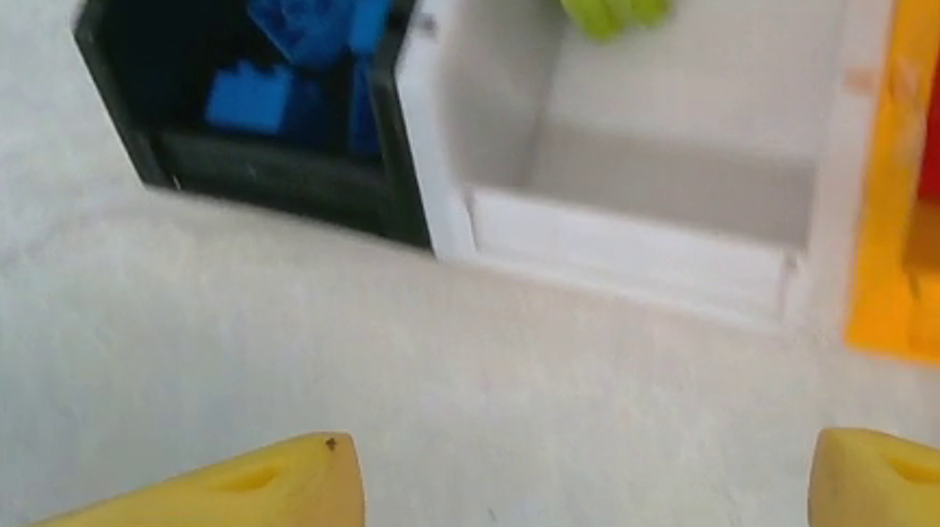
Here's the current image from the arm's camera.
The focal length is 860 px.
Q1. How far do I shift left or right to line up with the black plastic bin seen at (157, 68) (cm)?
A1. left by 14.3cm

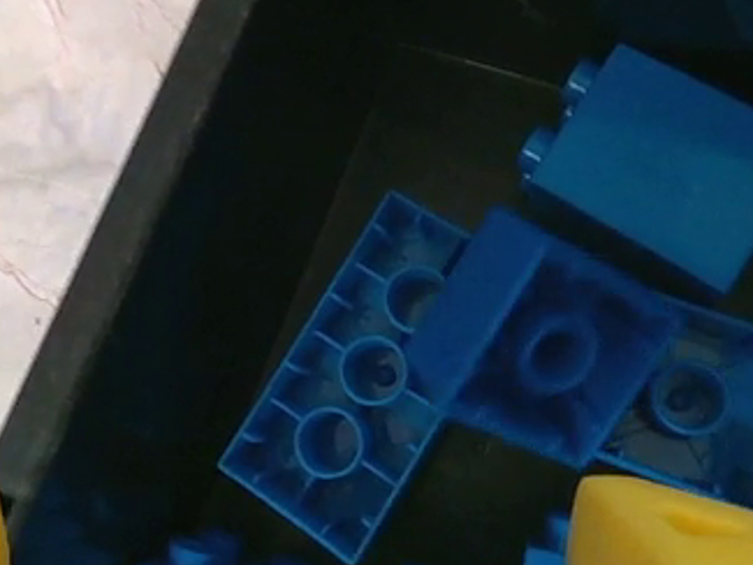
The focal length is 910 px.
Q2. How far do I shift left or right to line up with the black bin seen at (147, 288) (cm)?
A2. left by 2.1cm

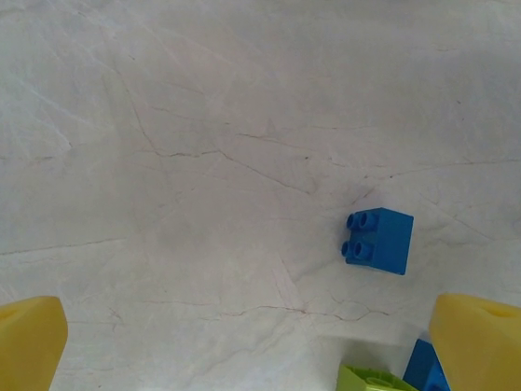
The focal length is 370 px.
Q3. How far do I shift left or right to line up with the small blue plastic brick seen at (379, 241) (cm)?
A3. right by 6.9cm

